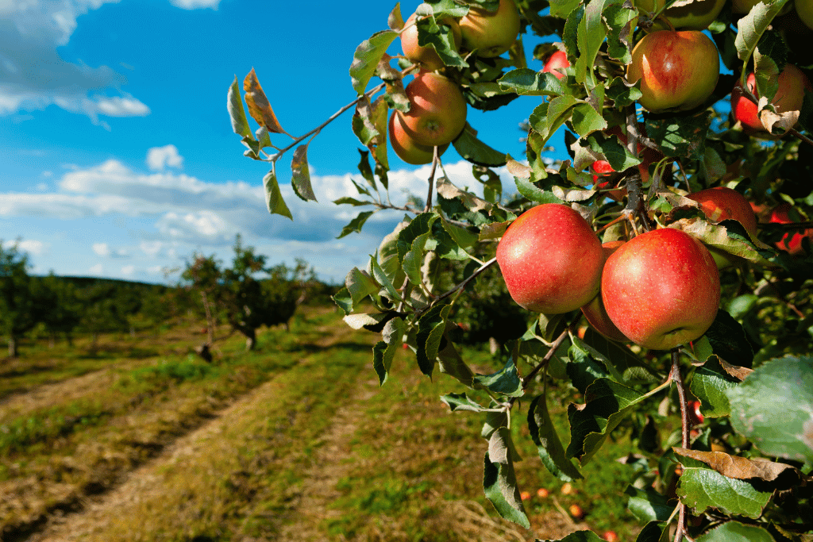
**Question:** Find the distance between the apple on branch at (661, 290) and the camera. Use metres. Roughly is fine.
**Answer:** That's 0.35 metres.

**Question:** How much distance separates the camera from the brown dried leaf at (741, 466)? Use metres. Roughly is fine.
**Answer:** I'd say 0.31 metres.

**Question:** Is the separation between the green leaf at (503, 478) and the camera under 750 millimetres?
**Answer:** Yes.

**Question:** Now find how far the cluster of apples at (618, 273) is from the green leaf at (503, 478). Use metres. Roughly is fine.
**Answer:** About 0.17 metres.

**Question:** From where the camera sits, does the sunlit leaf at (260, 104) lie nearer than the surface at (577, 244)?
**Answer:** No.

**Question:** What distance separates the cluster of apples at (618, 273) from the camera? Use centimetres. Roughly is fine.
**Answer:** I'd estimate 36 centimetres.

